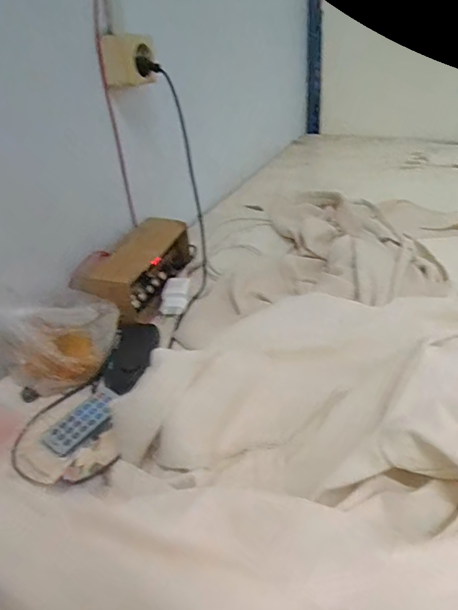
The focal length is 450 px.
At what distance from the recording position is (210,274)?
63.9cm

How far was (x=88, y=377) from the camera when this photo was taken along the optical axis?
0.509m

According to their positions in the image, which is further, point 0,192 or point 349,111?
point 349,111

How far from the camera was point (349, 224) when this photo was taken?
692mm

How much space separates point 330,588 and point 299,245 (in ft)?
1.657

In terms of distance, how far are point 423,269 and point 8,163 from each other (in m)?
0.493

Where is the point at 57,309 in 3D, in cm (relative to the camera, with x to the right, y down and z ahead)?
(-19.2, 0.5, 50.4)

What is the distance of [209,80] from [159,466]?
67.7 cm

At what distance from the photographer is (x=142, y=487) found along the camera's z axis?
14.19 inches

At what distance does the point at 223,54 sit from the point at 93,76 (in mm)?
360

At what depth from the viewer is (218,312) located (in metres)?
0.600

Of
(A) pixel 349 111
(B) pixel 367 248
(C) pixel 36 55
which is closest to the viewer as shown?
(C) pixel 36 55

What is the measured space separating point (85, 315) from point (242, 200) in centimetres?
50.2

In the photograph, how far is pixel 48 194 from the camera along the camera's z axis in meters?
0.537

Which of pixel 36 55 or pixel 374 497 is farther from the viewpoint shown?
pixel 36 55

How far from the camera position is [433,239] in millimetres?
687

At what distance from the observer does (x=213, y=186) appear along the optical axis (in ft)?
2.962

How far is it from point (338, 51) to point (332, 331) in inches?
33.63

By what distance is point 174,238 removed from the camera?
0.642m

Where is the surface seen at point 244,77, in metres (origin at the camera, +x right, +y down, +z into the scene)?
(0.030, -0.448, 0.880)

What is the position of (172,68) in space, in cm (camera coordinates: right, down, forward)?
(-8.8, -36.9, 69.8)

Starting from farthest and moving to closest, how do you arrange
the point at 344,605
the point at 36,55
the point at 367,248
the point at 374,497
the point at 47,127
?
the point at 367,248 → the point at 47,127 → the point at 36,55 → the point at 374,497 → the point at 344,605
